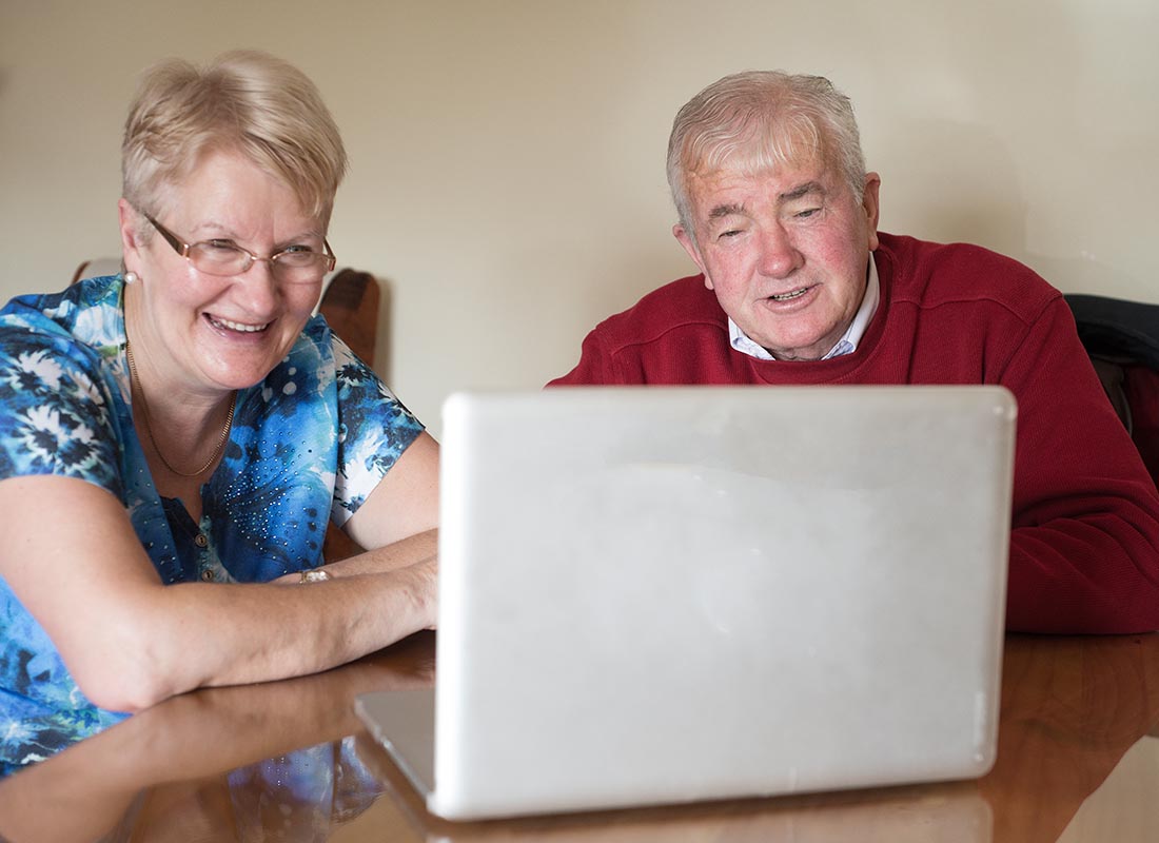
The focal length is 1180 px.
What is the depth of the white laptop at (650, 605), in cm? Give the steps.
Opposite edges: (363, 704), (998, 704)
Real size ≈ 38.1 cm
Size in the image = 998 − 363 = 635 px
Distance = focal length × real size / size in the image = 1180 × 38.1 / 635 = 70.8 cm
